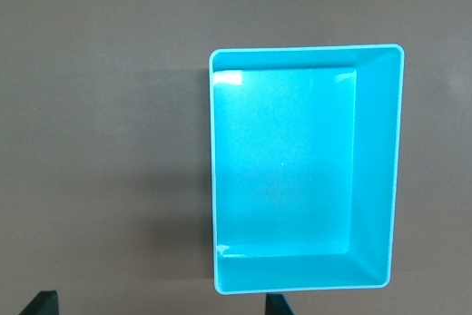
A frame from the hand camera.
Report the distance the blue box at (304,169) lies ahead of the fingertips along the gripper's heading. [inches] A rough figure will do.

15 in more.

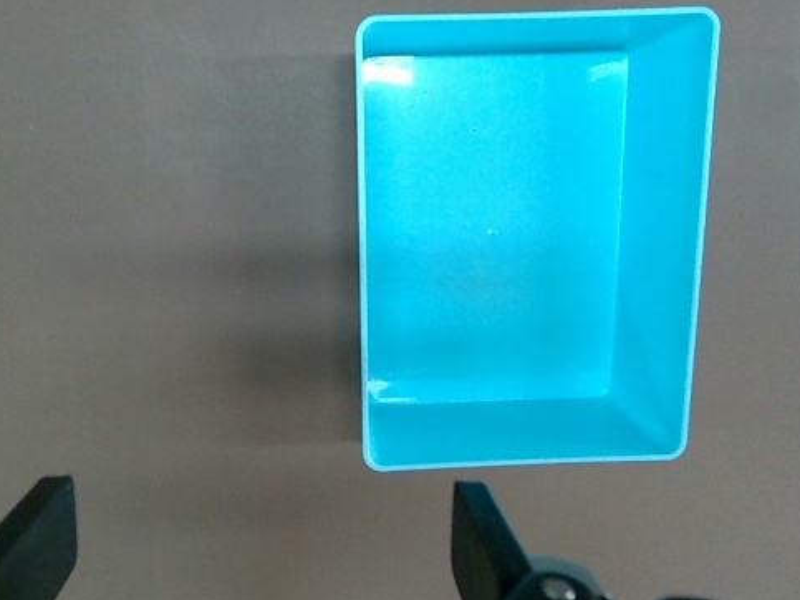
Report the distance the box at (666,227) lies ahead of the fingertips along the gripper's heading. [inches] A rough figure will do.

12 in more.

